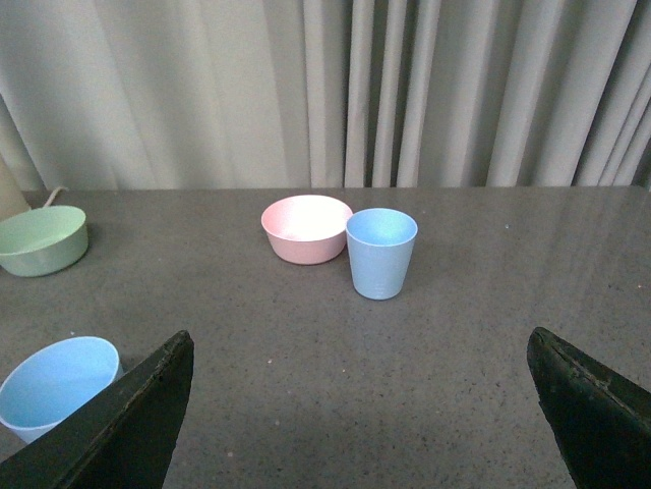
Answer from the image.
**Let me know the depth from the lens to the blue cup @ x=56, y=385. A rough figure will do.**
The depth is 12 inches.

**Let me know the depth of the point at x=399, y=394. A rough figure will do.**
The depth is 14 inches.

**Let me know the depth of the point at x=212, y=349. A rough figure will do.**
The depth is 16 inches.

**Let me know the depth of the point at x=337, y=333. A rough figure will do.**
The depth is 17 inches.

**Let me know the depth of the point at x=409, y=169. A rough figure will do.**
The depth is 27 inches.

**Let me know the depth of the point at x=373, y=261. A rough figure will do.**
The depth is 17 inches.

